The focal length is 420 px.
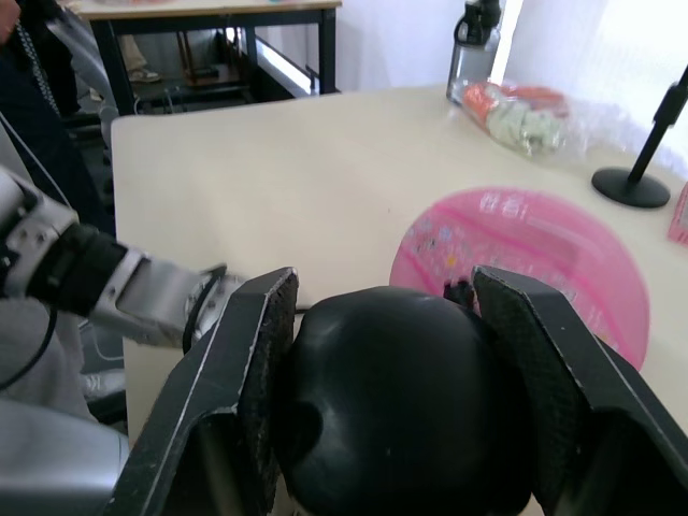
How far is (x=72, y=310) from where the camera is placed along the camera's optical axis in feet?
0.90

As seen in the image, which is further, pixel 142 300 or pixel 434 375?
pixel 142 300

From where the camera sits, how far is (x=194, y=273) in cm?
30.9

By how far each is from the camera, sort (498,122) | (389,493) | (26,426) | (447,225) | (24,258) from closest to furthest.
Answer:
1. (389,493)
2. (24,258)
3. (447,225)
4. (26,426)
5. (498,122)

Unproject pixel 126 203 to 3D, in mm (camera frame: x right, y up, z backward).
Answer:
(-276, 64, -531)

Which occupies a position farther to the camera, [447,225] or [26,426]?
[26,426]

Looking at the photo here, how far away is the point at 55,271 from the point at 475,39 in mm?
751

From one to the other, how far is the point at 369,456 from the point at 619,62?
0.85m

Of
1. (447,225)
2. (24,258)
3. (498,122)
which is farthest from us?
(498,122)

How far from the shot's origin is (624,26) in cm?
67.5

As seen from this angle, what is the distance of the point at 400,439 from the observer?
62 millimetres

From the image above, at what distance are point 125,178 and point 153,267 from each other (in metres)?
0.34

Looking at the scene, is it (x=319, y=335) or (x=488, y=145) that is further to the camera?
(x=488, y=145)

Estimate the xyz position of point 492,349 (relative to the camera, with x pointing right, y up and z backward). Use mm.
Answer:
(27, -17, -76)

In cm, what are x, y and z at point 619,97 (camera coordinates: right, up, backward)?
(46.6, 26.6, -70.5)

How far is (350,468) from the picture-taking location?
2.44 inches

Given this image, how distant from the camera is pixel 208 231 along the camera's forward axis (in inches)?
19.40

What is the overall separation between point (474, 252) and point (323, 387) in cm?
26.0

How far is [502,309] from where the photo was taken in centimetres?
8.0

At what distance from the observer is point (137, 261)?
0.956 ft

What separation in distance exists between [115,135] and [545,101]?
71.3 cm

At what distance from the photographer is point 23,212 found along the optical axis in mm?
253

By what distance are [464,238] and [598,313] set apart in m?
0.10
